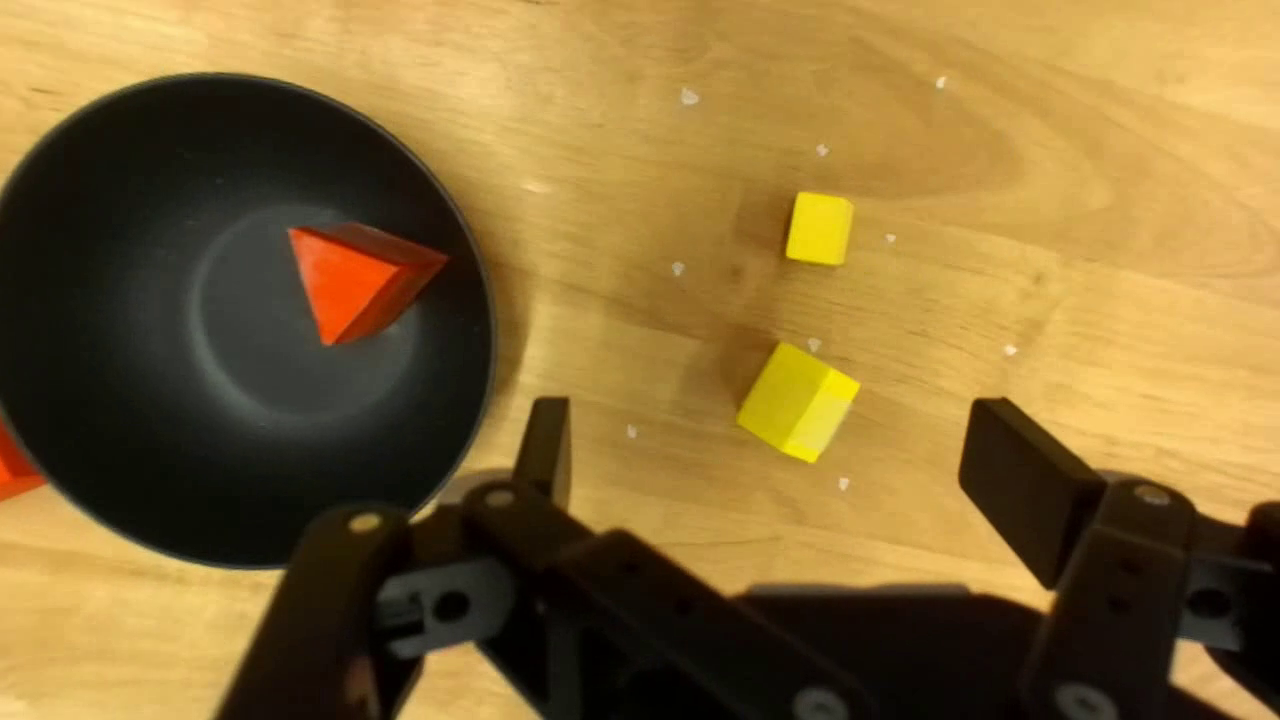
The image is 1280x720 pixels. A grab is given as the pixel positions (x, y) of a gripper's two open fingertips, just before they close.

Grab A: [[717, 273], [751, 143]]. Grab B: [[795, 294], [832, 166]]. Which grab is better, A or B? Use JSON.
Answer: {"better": "B", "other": "misses"}

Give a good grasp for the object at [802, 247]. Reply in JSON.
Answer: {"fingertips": [[757, 223], [865, 234]]}

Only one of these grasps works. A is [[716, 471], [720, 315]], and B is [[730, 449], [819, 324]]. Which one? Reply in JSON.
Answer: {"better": "B", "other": "slips"}

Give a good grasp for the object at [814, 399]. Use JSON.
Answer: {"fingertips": [[729, 362], [845, 426]]}

